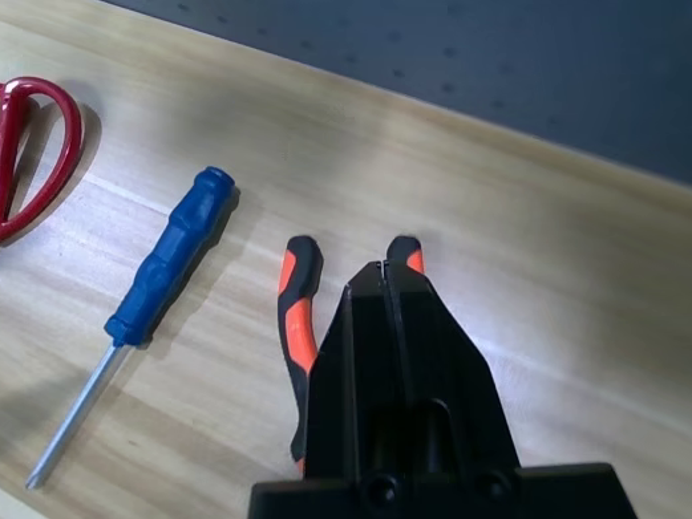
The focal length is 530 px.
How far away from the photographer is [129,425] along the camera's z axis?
0.746 feet

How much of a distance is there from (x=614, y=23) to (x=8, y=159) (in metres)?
0.27

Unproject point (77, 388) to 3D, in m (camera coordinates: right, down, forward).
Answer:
(-0.119, 0.057, 0.233)

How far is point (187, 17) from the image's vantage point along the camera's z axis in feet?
0.89

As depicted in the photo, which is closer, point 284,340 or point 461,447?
point 461,447

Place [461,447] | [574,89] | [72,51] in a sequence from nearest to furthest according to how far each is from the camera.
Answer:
[461,447]
[574,89]
[72,51]

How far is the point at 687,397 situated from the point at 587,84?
127 millimetres

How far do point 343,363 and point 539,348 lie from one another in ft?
0.47

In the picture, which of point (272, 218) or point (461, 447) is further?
point (272, 218)

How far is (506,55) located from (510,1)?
1.05 inches

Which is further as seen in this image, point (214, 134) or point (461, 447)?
point (214, 134)

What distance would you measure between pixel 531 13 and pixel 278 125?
131mm

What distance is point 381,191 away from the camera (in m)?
0.24

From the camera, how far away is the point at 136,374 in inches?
9.19

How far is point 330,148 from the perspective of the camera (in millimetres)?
252

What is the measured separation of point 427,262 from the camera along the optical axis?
0.23 m

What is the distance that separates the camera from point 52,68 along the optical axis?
285 millimetres

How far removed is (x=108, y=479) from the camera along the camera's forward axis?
8.72 inches

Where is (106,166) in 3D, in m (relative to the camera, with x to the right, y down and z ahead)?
(-0.120, -0.047, 0.263)

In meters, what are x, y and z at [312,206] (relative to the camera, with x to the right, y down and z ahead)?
(-0.015, -0.025, 0.245)

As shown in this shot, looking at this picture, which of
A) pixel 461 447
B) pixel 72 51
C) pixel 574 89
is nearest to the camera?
pixel 461 447

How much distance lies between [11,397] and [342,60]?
0.22 m

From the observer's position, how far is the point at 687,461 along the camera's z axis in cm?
19.4
